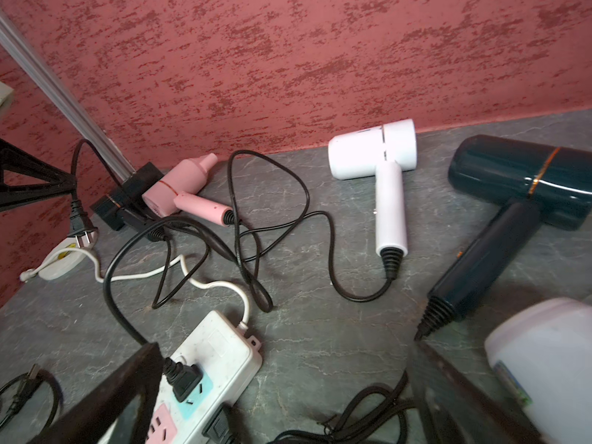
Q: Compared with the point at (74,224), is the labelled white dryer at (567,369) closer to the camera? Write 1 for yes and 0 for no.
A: 1
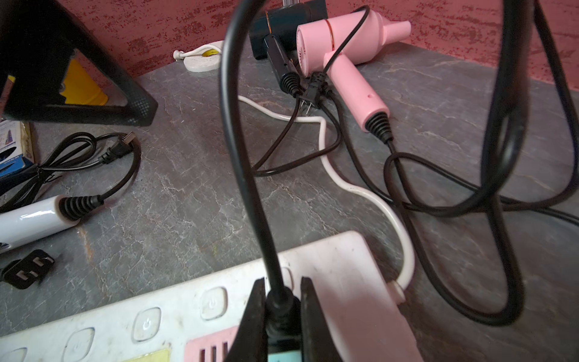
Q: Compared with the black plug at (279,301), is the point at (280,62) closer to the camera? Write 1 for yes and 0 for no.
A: 0
